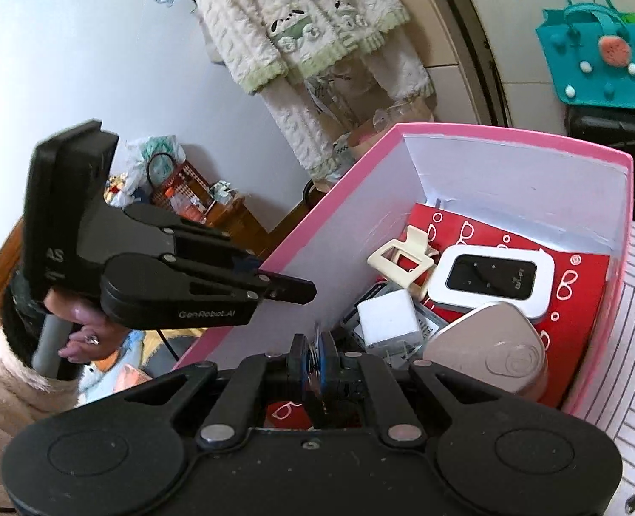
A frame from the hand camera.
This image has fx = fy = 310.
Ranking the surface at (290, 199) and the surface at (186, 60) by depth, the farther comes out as the surface at (290, 199).
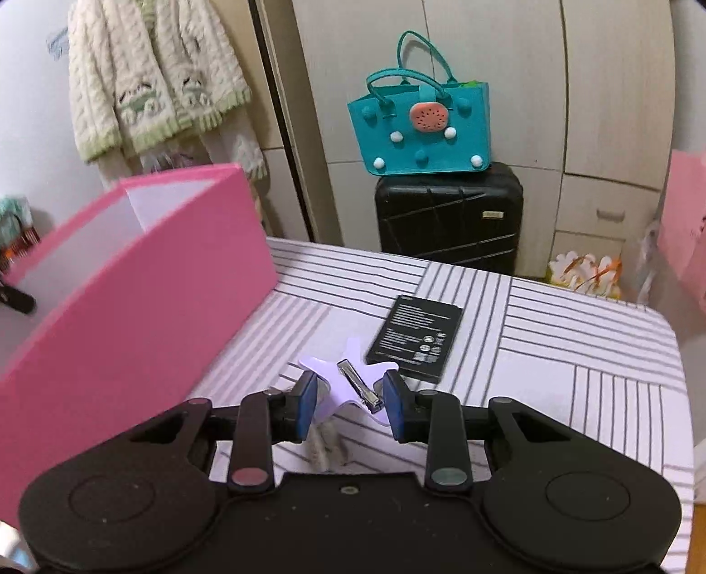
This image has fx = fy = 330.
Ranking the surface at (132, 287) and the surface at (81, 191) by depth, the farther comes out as the surface at (81, 191).
